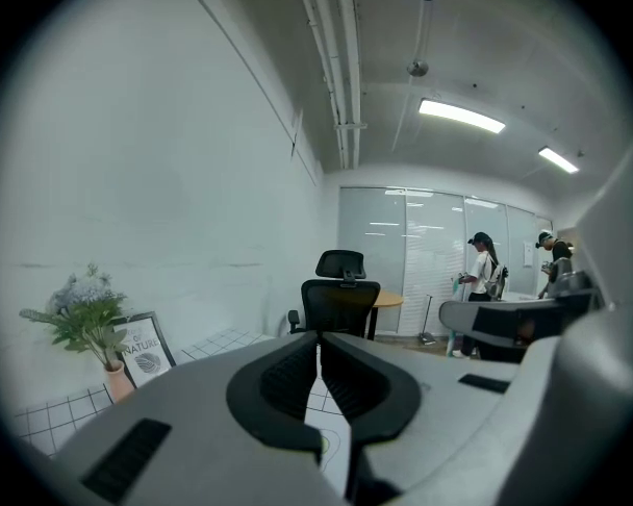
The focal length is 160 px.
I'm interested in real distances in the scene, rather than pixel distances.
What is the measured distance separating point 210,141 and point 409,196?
292.5 centimetres

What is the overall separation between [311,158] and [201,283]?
2.099 m

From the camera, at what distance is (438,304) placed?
2.220m

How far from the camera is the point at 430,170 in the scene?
7.909ft

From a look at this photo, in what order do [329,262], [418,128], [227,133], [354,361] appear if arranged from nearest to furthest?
[354,361] < [227,133] < [329,262] < [418,128]

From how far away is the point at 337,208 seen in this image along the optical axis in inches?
106.13

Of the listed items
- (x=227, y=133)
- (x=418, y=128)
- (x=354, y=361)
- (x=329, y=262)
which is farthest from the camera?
(x=418, y=128)

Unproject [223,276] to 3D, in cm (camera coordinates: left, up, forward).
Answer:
(43.6, -10.9, 67.1)

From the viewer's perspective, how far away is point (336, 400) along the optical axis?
0.082 meters

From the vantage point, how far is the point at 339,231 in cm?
268.7

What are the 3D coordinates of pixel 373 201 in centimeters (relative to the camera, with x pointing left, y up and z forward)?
(-100.0, 91.5, 261.8)

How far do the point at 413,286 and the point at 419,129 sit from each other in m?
2.723

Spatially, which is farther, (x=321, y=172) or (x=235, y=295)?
(x=321, y=172)

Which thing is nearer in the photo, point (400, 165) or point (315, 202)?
point (315, 202)

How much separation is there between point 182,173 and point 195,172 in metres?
0.059

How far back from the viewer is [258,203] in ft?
3.036

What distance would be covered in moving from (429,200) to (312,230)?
218.0cm

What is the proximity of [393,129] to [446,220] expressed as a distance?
206.7cm

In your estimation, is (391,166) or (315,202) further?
(391,166)

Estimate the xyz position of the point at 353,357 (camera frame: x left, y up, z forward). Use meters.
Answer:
(-0.019, -0.055, 0.072)

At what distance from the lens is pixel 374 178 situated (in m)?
2.627

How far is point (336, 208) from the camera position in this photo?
269.7cm

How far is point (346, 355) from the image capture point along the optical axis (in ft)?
0.254
